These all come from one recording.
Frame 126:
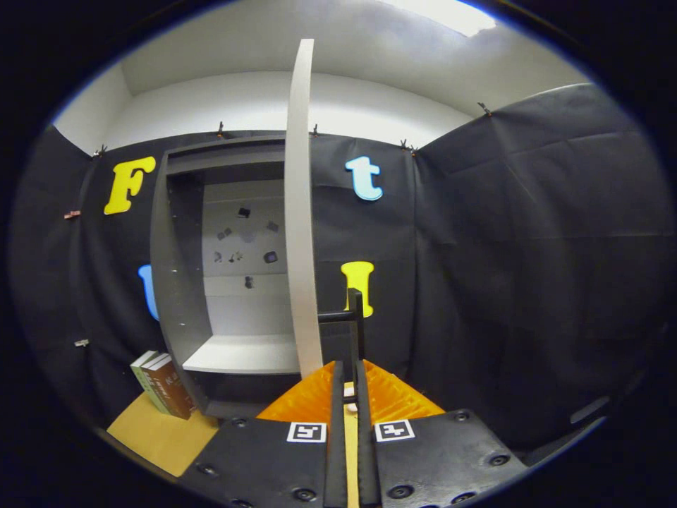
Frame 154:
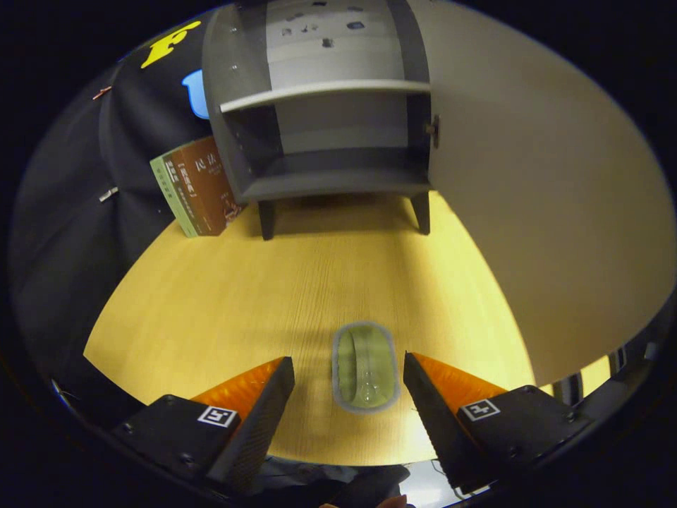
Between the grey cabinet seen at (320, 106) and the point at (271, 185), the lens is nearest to the point at (271, 185).
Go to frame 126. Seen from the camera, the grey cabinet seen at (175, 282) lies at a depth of 499 millimeters.
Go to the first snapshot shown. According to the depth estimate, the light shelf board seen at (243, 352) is 577 millimeters from the camera.
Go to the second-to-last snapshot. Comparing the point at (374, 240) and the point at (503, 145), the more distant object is the point at (374, 240).
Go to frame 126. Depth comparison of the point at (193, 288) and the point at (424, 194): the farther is the point at (424, 194).
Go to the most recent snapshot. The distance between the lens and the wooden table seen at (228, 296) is 372 millimeters.
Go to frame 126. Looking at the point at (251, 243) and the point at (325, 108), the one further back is the point at (325, 108).
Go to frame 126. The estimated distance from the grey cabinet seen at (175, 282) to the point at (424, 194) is 1279 millimeters.
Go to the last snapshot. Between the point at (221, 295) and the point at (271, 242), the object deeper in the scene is the point at (271, 242).
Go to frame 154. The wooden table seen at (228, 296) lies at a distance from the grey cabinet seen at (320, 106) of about 562 millimeters.
